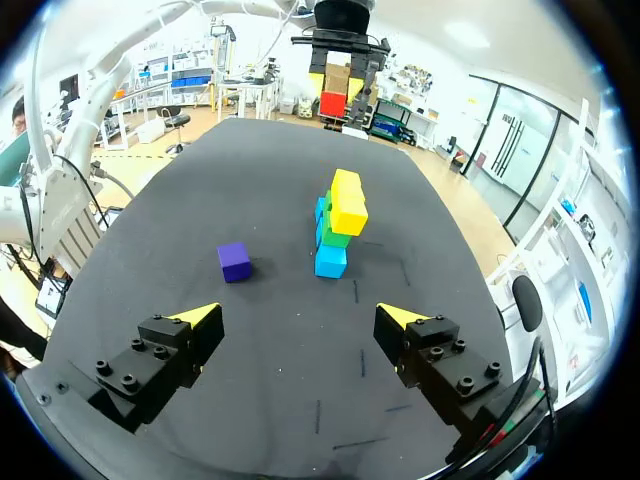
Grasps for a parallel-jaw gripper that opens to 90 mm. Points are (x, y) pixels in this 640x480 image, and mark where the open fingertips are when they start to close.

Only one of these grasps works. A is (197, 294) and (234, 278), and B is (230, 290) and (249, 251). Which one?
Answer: B

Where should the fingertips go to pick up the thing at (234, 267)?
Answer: [[212, 271], [256, 261]]

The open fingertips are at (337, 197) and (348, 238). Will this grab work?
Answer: No

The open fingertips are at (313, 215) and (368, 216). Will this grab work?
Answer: Yes

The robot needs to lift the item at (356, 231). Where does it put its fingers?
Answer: [[307, 208], [371, 209]]

